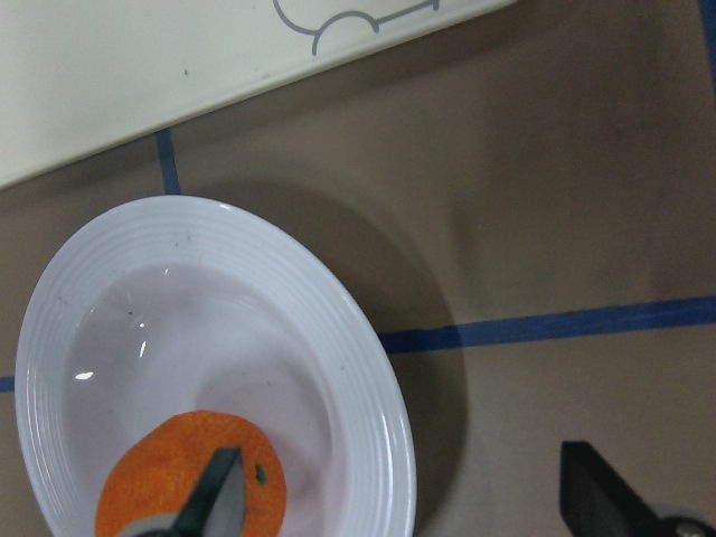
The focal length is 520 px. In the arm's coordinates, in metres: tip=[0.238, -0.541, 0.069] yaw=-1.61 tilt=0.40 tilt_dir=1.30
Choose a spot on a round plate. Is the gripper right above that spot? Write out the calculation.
Round plate: pixel (180, 304)
Going straight down, the gripper lands at: (448, 399)
Offset right in the image ≈ -0.129 m
Offset up in the image ≈ 0.040 m
Image right, in the arm's axes = (cos(yaw), sin(yaw)) = (cos(-1.61), sin(-1.61)) = (-0.039, -0.999)
Image up, in the arm's axes = (-sin(yaw), cos(yaw)) = (0.999, -0.039)
Move = offset right × image right + offset up × image up = -0.129 × (-0.039, -0.999) + 0.040 × (0.999, -0.039) = (0.045, 0.127) m
New position = tip + move = (0.238, -0.541) + (0.045, 0.127) = (0.283, -0.414) m
Distance to move = √(0.045² + 0.127²) = 0.135 m
Lined up (within 0.02 m)? 0.135 ≥ 0.02, so no
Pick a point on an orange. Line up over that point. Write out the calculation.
Orange: pixel (150, 483)
Going straight down, the gripper lands at: (448, 399)
Offset right in the image ≈ -0.104 m
Offset up in the image ≈ -0.025 m
Image right, in the arm's axes = (cos(yaw), sin(yaw)) = (cos(-1.61), sin(-1.61)) = (-0.039, -0.999)
Image up, in the arm's axes = (-sin(yaw), cos(yaw)) = (0.999, -0.039)
Move = offset right × image right + offset up × image up = -0.104 × (-0.039, -0.999) + (-0.025) × (0.999, -0.039) = (-0.021, 0.105) m
New position = tip + move = (0.238, -0.541) + (-0.021, 0.105) = (0.217, -0.436) m
Distance to move = √((-0.021)² + 0.105²) = 0.107 m
Lined up before moving (within 0.02 m)? 0.107 ≥ 0.02, so no
